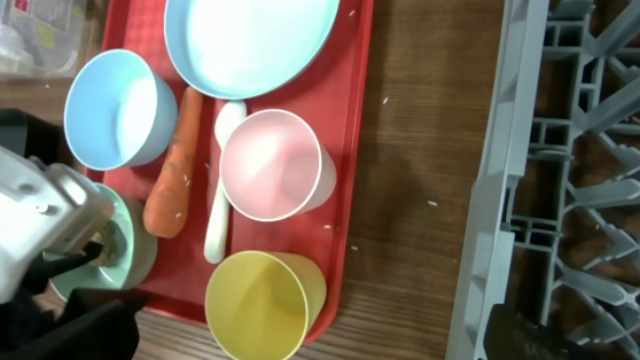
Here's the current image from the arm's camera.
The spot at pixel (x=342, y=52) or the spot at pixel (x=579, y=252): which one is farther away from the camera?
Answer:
The spot at pixel (x=342, y=52).
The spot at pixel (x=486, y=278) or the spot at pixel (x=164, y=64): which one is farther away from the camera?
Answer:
The spot at pixel (x=164, y=64).
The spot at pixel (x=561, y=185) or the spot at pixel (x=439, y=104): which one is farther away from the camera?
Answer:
The spot at pixel (x=439, y=104).
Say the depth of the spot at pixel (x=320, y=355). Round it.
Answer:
0.31 m.
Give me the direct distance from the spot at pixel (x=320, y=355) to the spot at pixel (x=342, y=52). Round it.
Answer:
0.26 m.
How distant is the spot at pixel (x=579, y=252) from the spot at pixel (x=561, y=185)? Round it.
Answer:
0.05 m.
